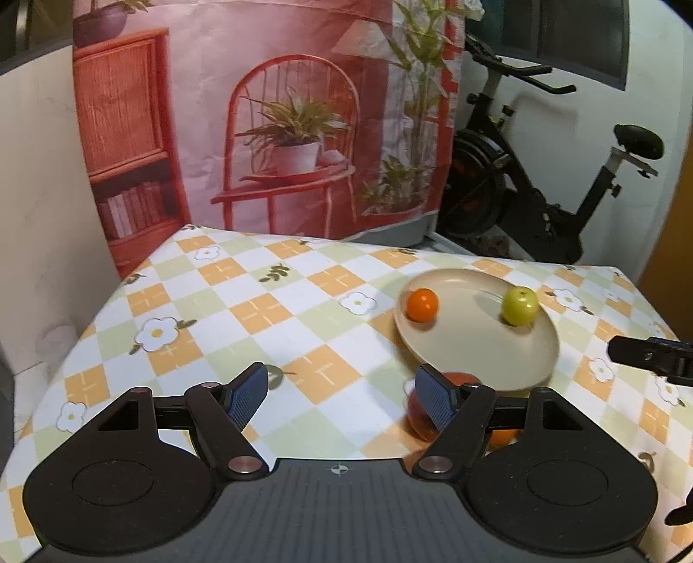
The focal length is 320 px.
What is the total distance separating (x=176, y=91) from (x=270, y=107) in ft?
0.804

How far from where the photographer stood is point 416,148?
1.087 m

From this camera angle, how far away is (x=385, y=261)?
468mm

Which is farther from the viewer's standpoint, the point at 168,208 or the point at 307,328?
the point at 168,208

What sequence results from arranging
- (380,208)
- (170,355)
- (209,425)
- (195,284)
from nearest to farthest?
1. (209,425)
2. (170,355)
3. (195,284)
4. (380,208)

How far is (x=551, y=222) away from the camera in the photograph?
106.2 cm

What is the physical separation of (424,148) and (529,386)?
106.9 cm

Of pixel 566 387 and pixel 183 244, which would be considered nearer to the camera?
pixel 566 387

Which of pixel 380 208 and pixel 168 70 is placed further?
pixel 380 208

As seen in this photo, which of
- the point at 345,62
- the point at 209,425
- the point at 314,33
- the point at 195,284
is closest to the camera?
the point at 209,425

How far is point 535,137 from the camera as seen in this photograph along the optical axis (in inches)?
46.31

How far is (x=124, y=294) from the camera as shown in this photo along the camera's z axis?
1.237 feet

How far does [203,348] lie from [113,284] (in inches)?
33.37

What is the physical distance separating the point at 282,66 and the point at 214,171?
314 mm

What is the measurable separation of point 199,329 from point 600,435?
1.178ft

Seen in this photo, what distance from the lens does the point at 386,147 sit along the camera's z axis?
100.5 centimetres

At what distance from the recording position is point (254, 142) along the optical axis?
28.59 inches

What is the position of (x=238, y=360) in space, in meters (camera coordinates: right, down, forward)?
(-0.100, 0.067, 0.307)

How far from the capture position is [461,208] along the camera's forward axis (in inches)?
53.80

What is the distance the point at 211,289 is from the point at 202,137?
44.9 cm

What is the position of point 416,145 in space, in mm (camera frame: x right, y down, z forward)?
(278, -536, 1075)

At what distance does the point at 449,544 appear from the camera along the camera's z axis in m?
0.038

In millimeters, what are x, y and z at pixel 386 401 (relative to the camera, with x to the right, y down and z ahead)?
(42, 97, 278)
